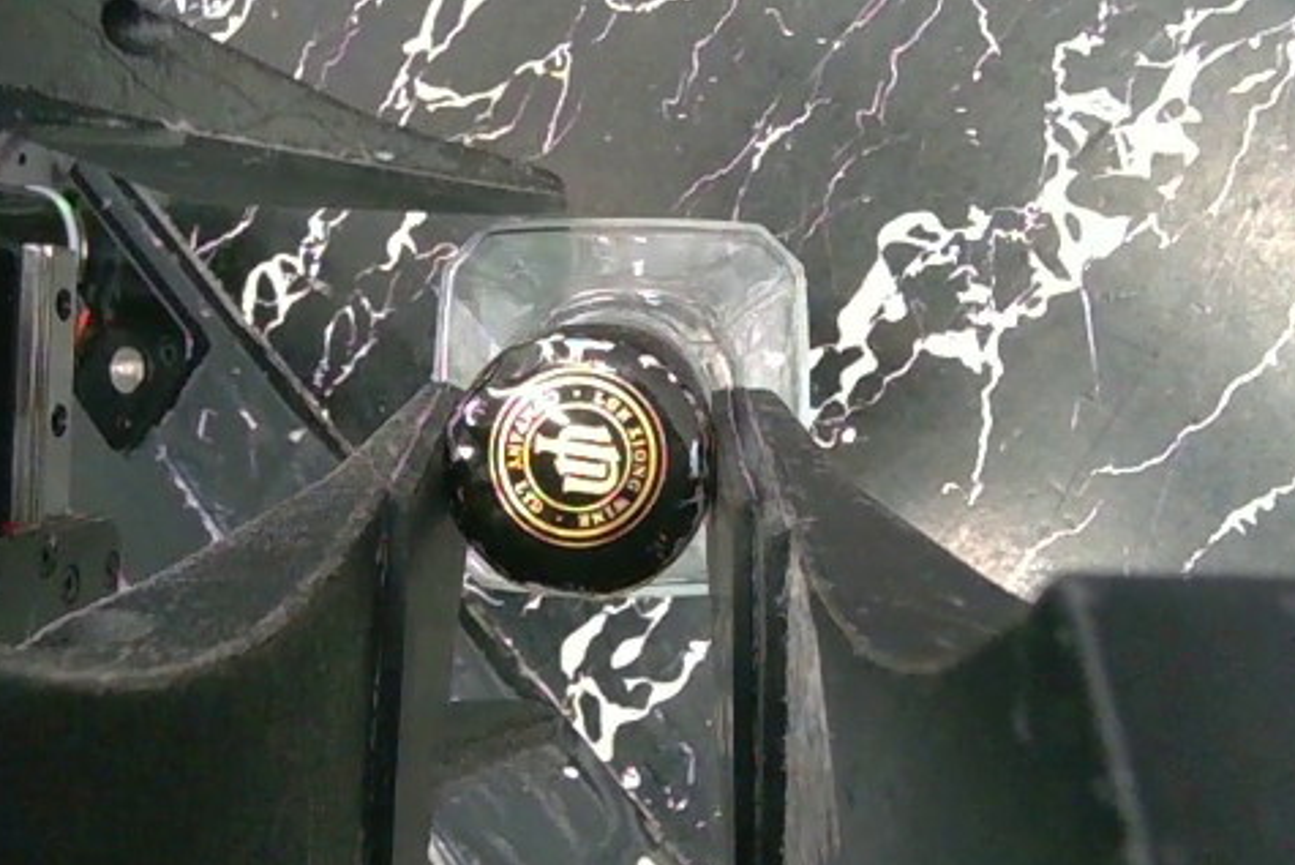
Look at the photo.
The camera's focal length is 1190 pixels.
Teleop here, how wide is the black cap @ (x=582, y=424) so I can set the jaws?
27 mm
